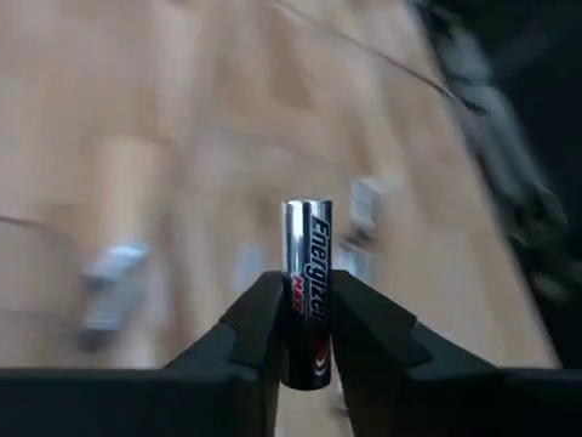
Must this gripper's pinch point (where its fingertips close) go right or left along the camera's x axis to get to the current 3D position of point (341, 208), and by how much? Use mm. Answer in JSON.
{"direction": "right", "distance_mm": 36}

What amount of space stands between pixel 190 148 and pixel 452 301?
247 millimetres

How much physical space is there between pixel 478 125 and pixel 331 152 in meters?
0.207

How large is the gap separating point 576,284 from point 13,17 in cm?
52.5

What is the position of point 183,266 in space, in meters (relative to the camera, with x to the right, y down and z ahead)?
(-0.071, 0.032, 0.257)

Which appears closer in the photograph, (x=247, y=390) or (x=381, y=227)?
(x=247, y=390)

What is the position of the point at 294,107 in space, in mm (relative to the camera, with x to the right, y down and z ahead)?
(2, -100, 354)

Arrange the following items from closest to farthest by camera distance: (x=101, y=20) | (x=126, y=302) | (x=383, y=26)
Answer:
(x=126, y=302) → (x=101, y=20) → (x=383, y=26)

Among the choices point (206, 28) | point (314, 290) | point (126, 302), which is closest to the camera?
point (314, 290)

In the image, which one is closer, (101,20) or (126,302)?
(126,302)

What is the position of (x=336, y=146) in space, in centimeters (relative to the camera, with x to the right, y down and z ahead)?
(4.0, -6.4, 35.4)

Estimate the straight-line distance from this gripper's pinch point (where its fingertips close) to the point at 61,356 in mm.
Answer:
175

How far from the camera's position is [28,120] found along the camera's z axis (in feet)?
0.839

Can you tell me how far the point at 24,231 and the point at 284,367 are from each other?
0.685 feet

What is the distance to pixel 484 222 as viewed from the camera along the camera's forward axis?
15.27 inches

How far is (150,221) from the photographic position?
0.261m

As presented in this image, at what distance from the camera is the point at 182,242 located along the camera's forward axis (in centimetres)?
26.3

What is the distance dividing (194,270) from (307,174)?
126mm

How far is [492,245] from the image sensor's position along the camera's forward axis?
1.243 feet

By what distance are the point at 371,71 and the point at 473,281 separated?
234 mm

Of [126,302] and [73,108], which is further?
[73,108]

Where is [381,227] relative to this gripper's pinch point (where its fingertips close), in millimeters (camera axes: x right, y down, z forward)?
(70, -12, 225)

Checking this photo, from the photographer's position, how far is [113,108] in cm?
28.4

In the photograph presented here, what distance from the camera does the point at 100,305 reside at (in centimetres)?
22.8

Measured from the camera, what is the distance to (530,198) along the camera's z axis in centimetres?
40.5

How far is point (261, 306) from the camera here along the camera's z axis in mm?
80

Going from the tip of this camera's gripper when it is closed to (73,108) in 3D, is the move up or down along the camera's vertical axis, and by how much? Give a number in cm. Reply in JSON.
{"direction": "up", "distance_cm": 9.8}
